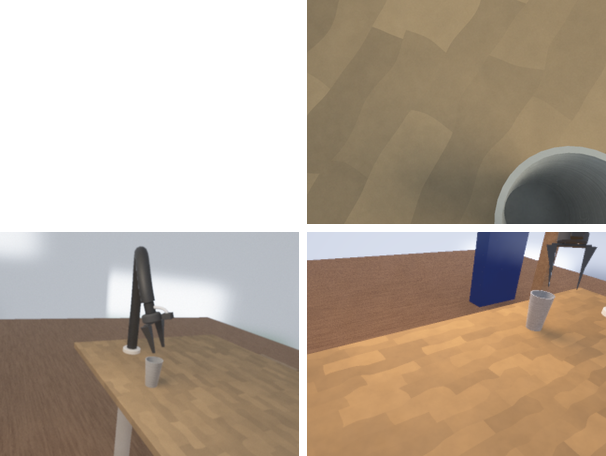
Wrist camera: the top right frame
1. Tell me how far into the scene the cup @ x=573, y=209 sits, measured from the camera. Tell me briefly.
The distance from the camera to the cup @ x=573, y=209 is 22.6 cm.
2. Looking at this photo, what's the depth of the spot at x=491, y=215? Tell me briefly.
The distance between the lens and the spot at x=491, y=215 is 24.8 cm.
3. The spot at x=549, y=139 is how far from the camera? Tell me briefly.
From where the picture was taken, the spot at x=549, y=139 is about 25.9 cm away.
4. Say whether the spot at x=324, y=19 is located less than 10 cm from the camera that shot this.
nope
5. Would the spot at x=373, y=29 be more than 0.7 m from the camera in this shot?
nope
